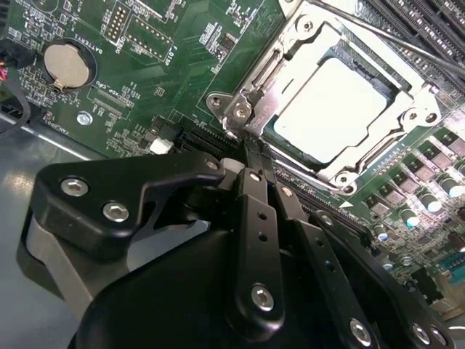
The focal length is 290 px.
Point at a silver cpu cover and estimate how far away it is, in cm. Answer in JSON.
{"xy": [335, 118], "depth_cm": 13.9}
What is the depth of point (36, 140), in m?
0.146
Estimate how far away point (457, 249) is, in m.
0.184
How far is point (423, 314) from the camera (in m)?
0.084
